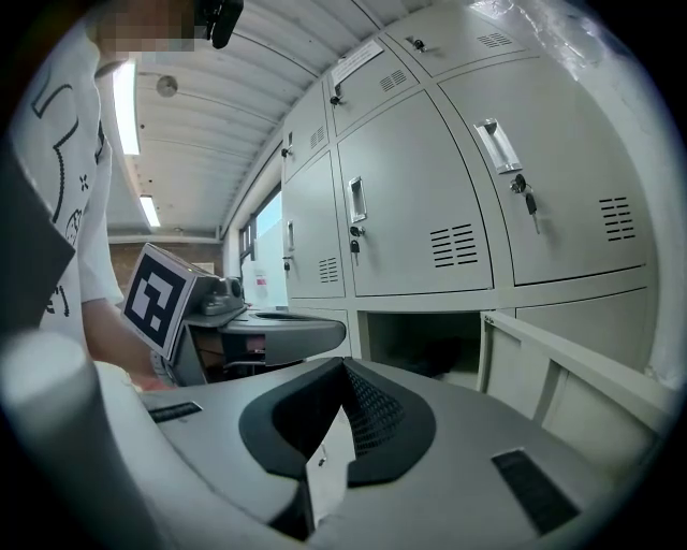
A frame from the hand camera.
How far apart, point to point, are pixel x=295, y=229 and pixel x=353, y=161? (in mm) No need to be exact. Just the number. 281
What's the range from the camera to pixel x=462, y=234? (in mm) No need to be exact. Just the number. 212
Say whether pixel x=267, y=192 is located less than 2000 mm from the camera that shot this. Write 1 for yes and 0 for no. 0
what is distance of pixel x=295, y=229 to the camera
(in mm) No need to be exact. Just the number. 518
So how far away from us is pixel x=240, y=212 in this picture? (in mm) No need to be exact. Just the number. 2856
Taking 900 mm as the threshold, is pixel x=337, y=145 beyond it from the camera? Write 1 for yes and 0 for no. 0
Which one is closer up, pixel x=469, y=155 or pixel x=353, y=161? pixel x=469, y=155
